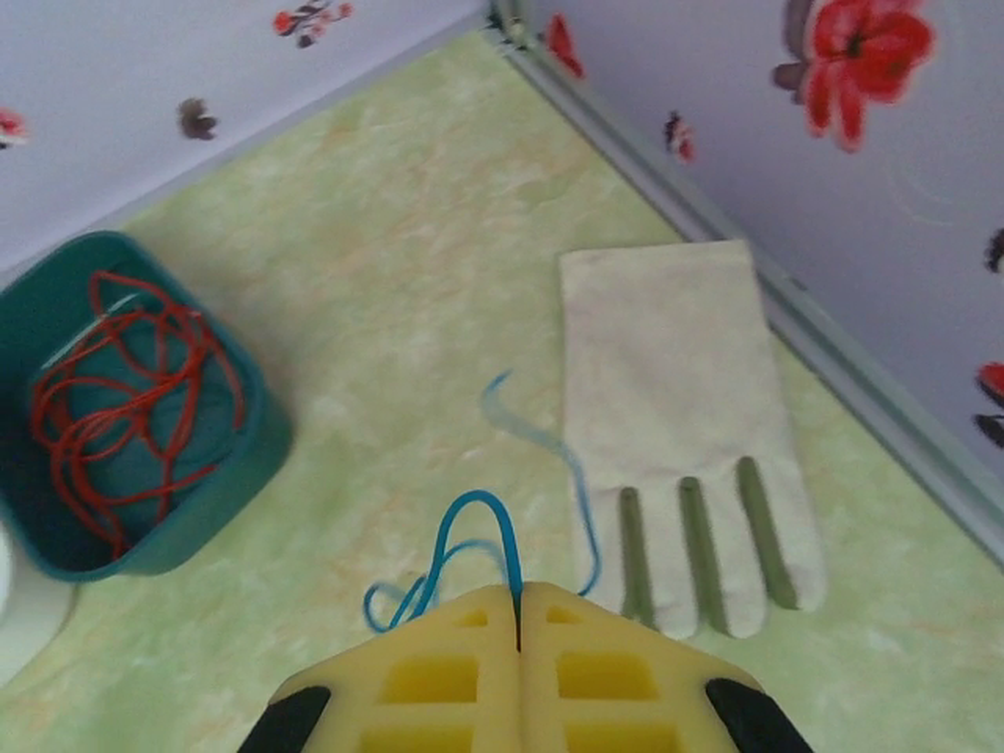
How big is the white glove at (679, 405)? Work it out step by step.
True size ≈ 24.6 cm
Opposite edges: (658, 245), (708, 623)
Size in pixels = √((708 - 658)² + (623 - 245)²) = 381 px
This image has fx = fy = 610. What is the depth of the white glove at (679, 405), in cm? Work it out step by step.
Depth = focal length · true size / size in pixels = 610 · 24.6 / 381 = 39.4 cm
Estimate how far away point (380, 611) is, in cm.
36.4
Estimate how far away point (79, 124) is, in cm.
49.9
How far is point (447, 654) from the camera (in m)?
0.072
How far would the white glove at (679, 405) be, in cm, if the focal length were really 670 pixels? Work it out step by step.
Depth = focal length · true size / size in pixels = 670 · 24.6 / 381 = 43.3 cm
